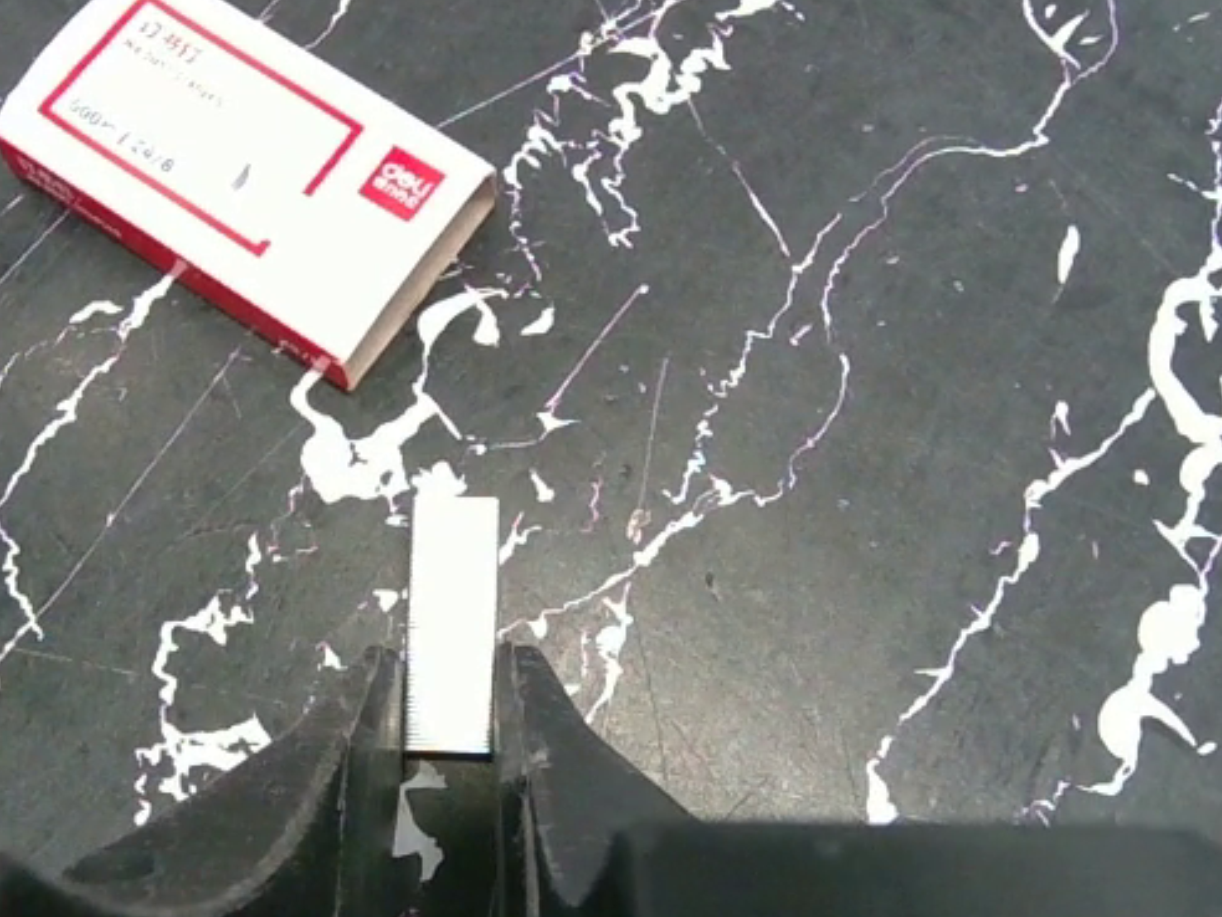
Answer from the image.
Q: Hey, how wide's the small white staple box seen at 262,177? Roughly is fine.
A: About 0.04 metres
